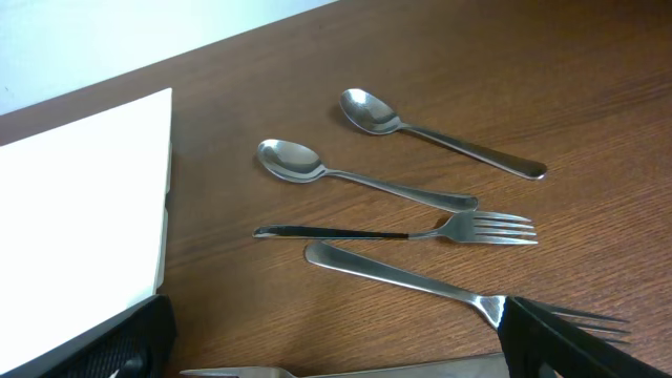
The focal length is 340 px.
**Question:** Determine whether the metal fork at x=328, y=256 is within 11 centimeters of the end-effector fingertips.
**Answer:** No.

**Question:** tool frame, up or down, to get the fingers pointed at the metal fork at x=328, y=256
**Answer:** Down.

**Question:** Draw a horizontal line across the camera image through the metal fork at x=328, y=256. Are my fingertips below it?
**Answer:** Yes.

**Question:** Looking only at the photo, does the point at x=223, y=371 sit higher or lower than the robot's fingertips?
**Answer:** Lower.

